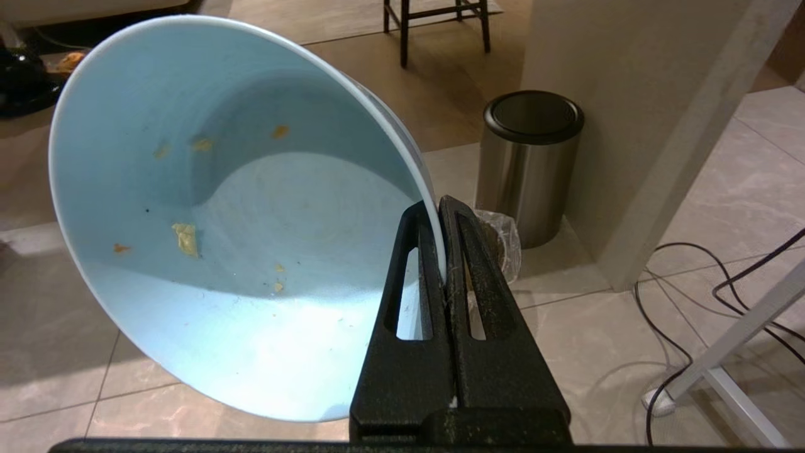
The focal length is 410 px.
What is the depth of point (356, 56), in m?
1.895
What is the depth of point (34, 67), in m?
1.654
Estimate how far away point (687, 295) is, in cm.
88.2
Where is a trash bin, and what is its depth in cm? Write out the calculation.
Position in the image: (532, 118)
Edges: (480, 157), (569, 178)
Apparent size = √((569 - 480)² + (178 - 157)²) = 91 px
True size ≈ 19.7 cm
Distance from the camera = focal length · true size / apparent size = 410 · 19.7 / 91 = 88.8 cm
